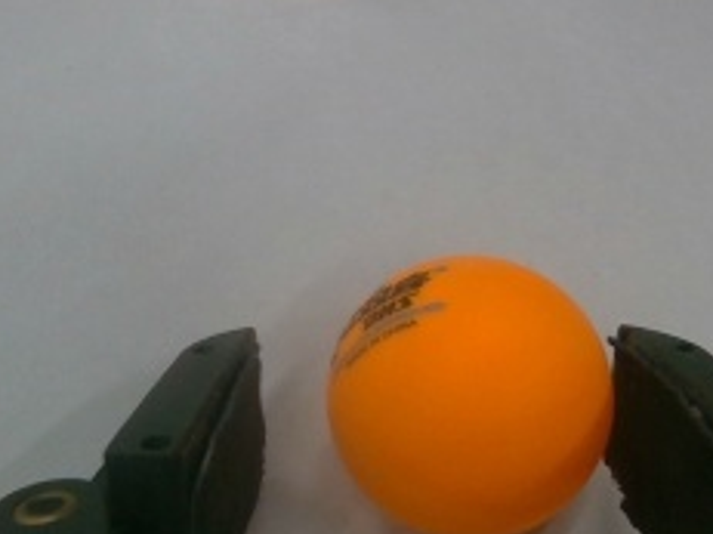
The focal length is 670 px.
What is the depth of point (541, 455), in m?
0.07
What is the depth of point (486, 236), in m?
0.14
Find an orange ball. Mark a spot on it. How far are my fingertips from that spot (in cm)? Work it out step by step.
Where the fingertips would meet: pixel (427, 381), depth ≈ 11.4 cm
Orange ball: pixel (473, 399), depth ≈ 7.1 cm
Ahead = object depth - fingertip depth = 7.1 - 11.4 = -4.3 cm
Right of the fingertips ≈ 0.1 cm
Down from the fingertips ≈ -0.1 cm
Total distance = sqrt(ahead^2 + right^2 + down^2) = sqrt((-4.3)^2 + 0.1^2 + (-0.1)^2) = 4.3 cm
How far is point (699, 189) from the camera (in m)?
0.15
